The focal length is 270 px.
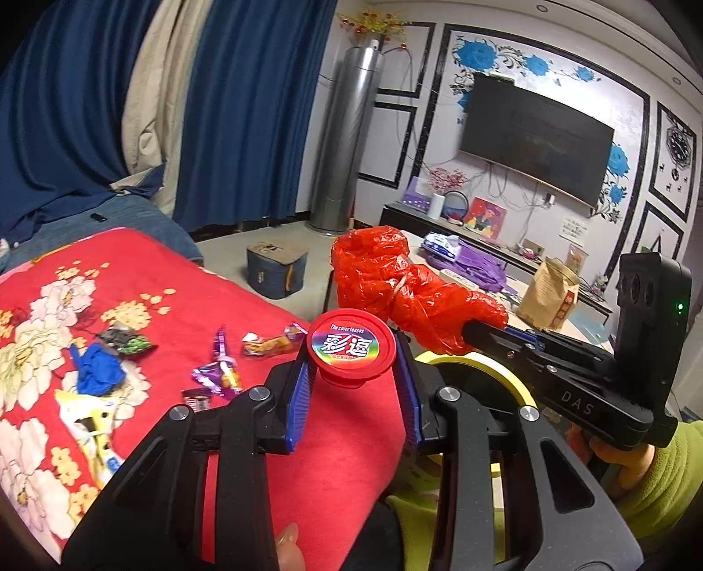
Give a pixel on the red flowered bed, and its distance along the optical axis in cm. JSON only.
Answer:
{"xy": [145, 290], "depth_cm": 33.0}

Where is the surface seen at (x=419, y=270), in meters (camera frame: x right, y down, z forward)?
(0.049, -0.006, 0.191)

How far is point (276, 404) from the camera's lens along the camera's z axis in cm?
7.6

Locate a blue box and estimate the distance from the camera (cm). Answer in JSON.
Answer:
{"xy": [275, 270], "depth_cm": 132.4}

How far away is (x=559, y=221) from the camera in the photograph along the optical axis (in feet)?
5.352

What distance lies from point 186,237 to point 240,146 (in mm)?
1143

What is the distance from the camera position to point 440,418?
71 millimetres

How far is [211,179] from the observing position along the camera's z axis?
160.4 cm

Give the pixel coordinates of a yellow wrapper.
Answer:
(92, 422)

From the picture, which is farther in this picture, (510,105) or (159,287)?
(510,105)

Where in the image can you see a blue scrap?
(99, 374)

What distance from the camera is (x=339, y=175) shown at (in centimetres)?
226.6

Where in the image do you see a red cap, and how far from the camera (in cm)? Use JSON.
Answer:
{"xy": [350, 348], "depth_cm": 10.0}

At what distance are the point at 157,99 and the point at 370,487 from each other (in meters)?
1.793

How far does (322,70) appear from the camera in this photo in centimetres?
187.0

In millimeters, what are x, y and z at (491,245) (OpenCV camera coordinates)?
(977, -236, 1699)

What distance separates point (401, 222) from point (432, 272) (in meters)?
1.875

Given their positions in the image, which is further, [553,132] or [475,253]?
[553,132]

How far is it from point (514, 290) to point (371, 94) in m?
1.990

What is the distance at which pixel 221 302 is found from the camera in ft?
1.192

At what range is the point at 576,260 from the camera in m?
1.593

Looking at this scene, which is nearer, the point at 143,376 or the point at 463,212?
the point at 143,376
